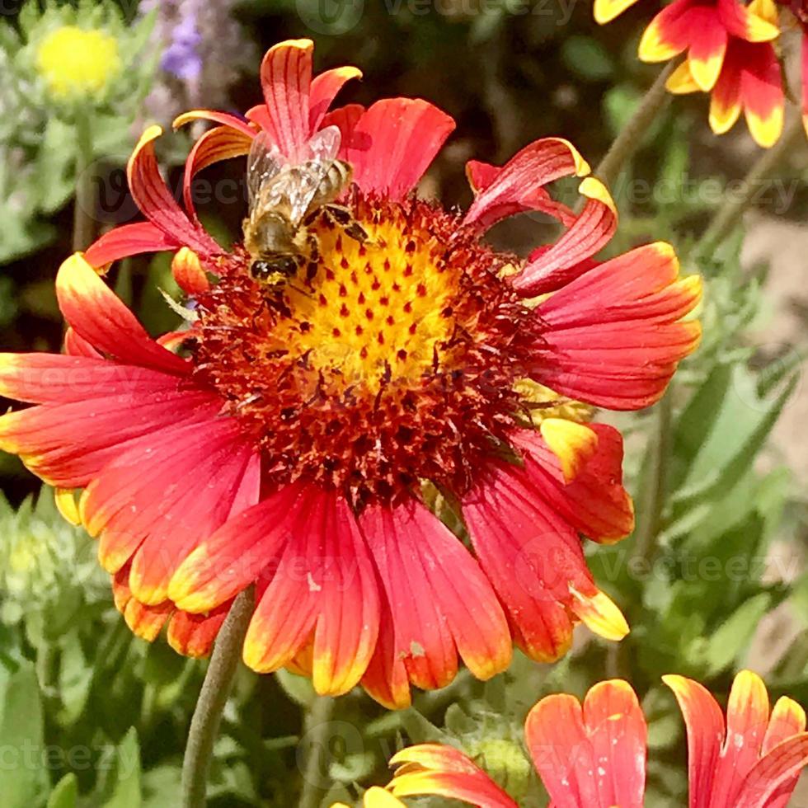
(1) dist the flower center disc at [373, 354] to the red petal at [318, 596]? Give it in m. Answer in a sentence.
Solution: The 3D distance between the flower center disc at [373, 354] and the red petal at [318, 596] comes to 0.020 m.
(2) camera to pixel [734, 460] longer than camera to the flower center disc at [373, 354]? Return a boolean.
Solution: True
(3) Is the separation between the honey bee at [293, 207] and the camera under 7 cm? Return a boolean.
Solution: False
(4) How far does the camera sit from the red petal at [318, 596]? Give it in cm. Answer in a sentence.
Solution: The camera sees the red petal at [318, 596] at a depth of 13.1 cm.
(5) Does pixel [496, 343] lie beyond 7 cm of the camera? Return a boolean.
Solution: True
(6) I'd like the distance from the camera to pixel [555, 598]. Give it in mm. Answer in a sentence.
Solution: Along the camera's viewing axis, pixel [555, 598] is 137 mm out.
